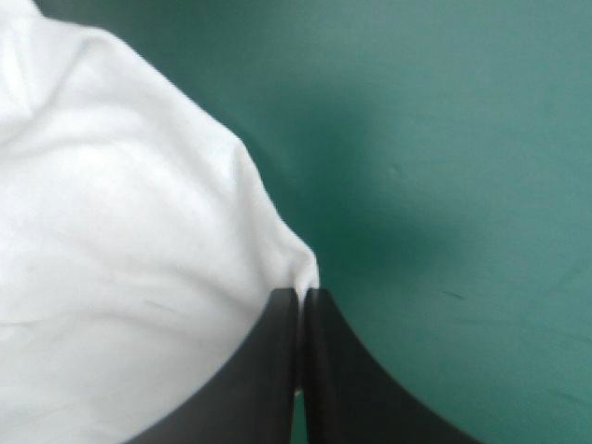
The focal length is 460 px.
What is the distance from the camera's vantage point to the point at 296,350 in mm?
104

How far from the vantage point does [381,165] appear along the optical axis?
14.0cm

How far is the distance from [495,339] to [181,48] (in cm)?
13.5

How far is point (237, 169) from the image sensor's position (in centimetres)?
14.2

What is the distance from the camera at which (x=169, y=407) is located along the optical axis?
0.552 feet

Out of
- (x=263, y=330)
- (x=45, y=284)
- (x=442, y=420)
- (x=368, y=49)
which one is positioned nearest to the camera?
(x=442, y=420)

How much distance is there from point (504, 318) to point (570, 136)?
0.060 meters

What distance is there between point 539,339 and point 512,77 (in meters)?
0.085

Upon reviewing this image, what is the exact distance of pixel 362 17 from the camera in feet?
0.415

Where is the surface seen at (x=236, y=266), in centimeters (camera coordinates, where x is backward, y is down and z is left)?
(-14.9, 1.4, 1.9)

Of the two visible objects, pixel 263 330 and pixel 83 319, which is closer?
pixel 263 330

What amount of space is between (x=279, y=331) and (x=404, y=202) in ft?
0.218

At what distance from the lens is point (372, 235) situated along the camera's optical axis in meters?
0.147

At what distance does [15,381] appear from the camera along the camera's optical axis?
169 mm

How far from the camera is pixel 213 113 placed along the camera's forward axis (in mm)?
139

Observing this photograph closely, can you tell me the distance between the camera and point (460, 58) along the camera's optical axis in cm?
12.9

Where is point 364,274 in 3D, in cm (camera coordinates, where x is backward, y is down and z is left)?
(-15.1, 1.7, -2.2)

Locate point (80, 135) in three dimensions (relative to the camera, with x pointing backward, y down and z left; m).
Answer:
(-0.145, -0.027, 0.068)

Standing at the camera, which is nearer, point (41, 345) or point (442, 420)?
point (442, 420)

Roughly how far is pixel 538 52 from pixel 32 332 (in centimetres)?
18.5

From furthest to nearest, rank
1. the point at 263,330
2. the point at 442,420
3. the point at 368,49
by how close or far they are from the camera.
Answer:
the point at 368,49, the point at 263,330, the point at 442,420

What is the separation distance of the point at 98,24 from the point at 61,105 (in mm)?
28

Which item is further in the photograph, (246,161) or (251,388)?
(246,161)
